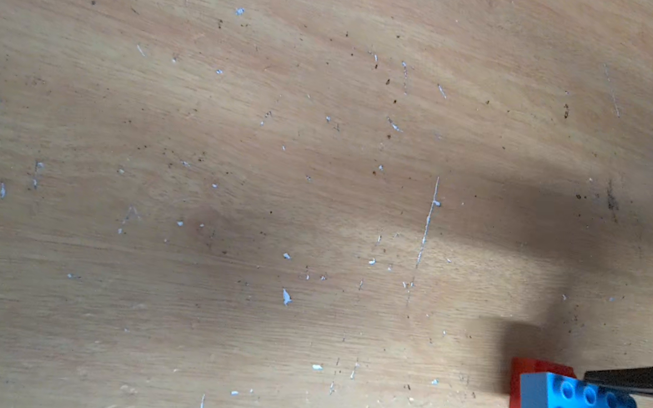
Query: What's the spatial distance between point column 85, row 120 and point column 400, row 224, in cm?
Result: 17.7 cm
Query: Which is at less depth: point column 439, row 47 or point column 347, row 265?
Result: point column 347, row 265
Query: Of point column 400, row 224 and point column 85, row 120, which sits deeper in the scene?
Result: point column 400, row 224
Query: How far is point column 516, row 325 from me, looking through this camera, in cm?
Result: 23.4 cm
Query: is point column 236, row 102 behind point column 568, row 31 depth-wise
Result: no
